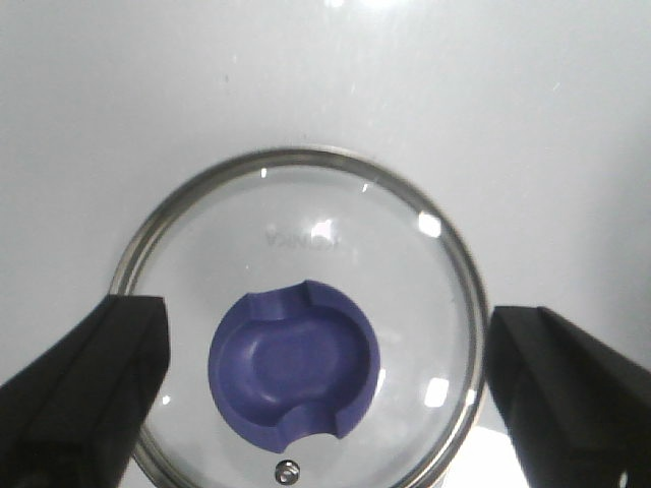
The surface at (407, 164) further away than the surface at (337, 356)?
[a] Yes [b] No
-> [a]
What's the distance between the surface at (215, 351) and the surface at (518, 284)?
[a] 8.8 cm [b] 13.9 cm
-> [b]
Report the depth value at the surface at (524, 293).
[a] 23.1 cm [b] 12.1 cm [c] 6.4 cm
-> [a]
